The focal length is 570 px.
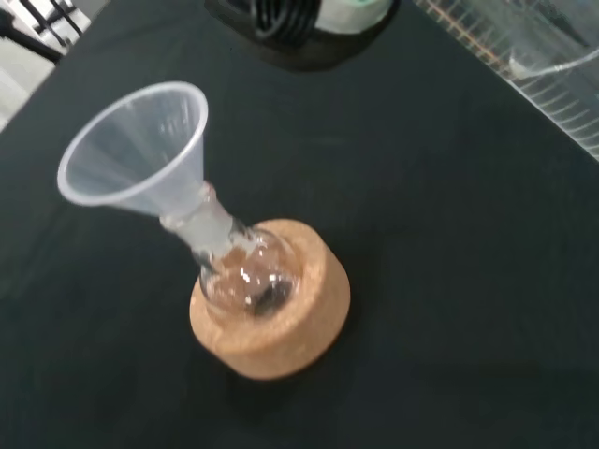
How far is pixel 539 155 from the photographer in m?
0.296

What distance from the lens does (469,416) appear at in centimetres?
23.1

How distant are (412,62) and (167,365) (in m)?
0.256

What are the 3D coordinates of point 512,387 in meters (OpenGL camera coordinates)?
(0.084, -0.065, -0.230)

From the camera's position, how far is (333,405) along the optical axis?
0.261m

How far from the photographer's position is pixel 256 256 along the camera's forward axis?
26.9 cm

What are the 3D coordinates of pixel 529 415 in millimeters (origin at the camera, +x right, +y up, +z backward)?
(87, -73, -221)

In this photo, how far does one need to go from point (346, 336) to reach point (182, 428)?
0.096m

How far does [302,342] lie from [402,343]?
0.153 feet

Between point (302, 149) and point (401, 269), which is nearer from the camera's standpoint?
point (401, 269)

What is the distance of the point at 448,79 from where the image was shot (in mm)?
367

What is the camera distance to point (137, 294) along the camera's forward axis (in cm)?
37.5

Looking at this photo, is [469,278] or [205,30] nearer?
[469,278]

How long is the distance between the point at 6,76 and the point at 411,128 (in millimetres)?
1590

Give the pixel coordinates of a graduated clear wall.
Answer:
(543, 74)

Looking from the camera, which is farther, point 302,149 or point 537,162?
point 302,149

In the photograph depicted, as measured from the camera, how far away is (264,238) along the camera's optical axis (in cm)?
27.4

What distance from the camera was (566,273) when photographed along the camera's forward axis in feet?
0.820
